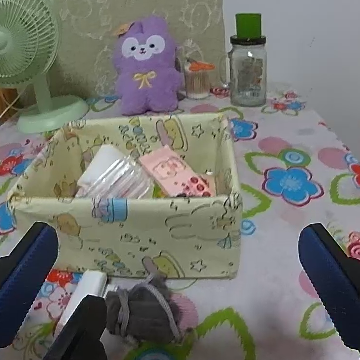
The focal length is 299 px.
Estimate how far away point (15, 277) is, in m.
0.07
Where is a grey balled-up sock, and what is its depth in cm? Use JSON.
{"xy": [144, 309], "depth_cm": 19.6}
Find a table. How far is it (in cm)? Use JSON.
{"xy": [301, 323], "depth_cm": 19.5}
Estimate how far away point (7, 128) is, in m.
0.61
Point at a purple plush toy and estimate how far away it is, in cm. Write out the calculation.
Location: (149, 65)
Edge pixels: (114, 67), (175, 63)
Size in the image = √((175 - 114)² + (67 - 63)²) = 61 px
Physical size ≈ 12.7 cm
Distance from the camera = focal length · physical size / size in the image = 299 · 12.7 / 61 = 62.3 cm
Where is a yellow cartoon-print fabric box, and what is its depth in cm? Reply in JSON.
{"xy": [131, 231], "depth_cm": 22.0}
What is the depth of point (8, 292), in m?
0.07
